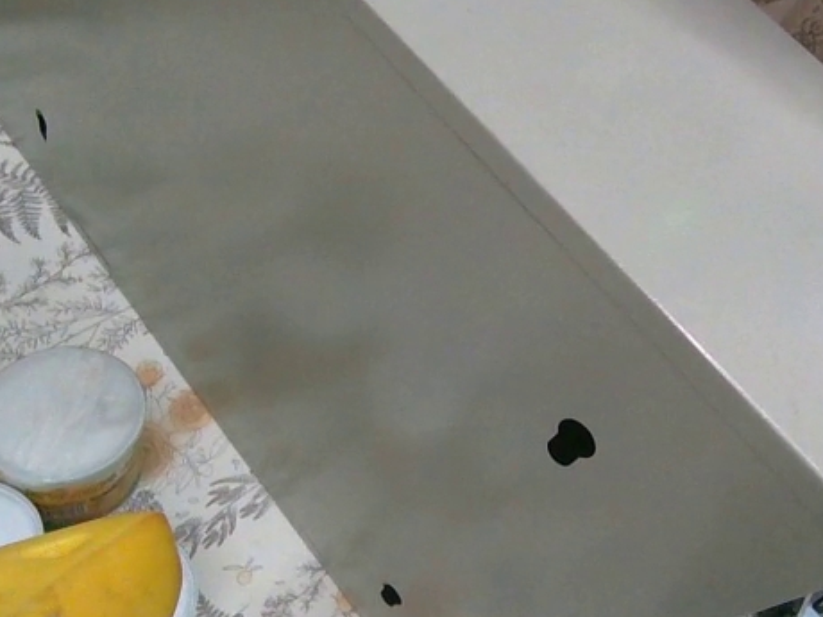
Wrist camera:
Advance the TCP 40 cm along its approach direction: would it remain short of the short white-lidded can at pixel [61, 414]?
No.
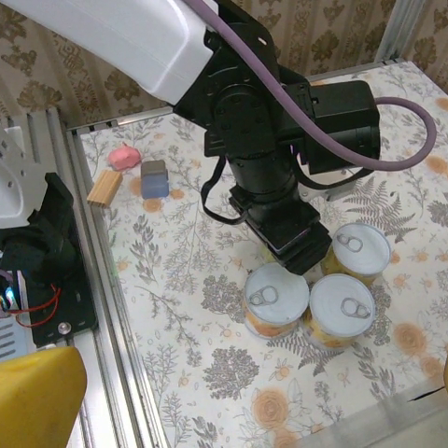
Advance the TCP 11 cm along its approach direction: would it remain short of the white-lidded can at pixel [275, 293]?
Yes.
